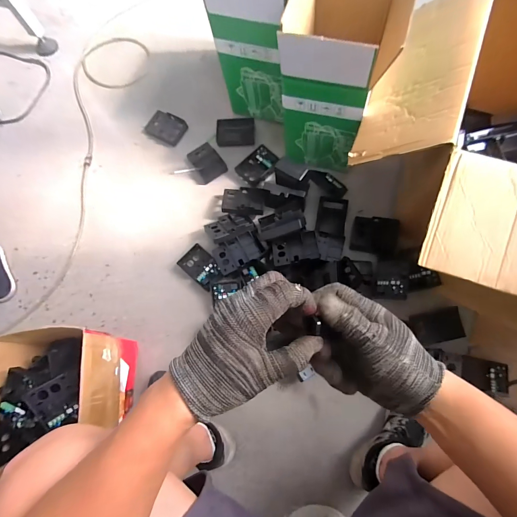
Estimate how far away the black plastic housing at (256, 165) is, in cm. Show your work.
Opposite edges: (242, 179), (273, 152)
Physical size: about 13.1 cm
Apparent size = sqrt((273 - 242)^2 + (179 - 152)^2) = 41 px
Focal length: about 290 px
Depth = focal length * physical size / apparent size = 290 * 13.1 / 41 = 92.7 cm
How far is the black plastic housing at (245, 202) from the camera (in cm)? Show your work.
Opposite edges: (221, 201), (264, 203)
Physical size: about 13.1 cm
Apparent size = sqrt((264 - 221)^2 + (203 - 201)^2) = 43 px
Depth = focal length * physical size / apparent size = 290 * 13.1 / 43 = 88.3 cm
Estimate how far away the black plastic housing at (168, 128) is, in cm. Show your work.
Opposite edges: (149, 119), (183, 136)
Physical size: about 12.6 cm
Apparent size = sqrt((183 - 149)^2 + (136 - 119)^2) = 38 px
Depth = focal length * physical size / apparent size = 290 * 12.6 / 38 = 96.2 cm
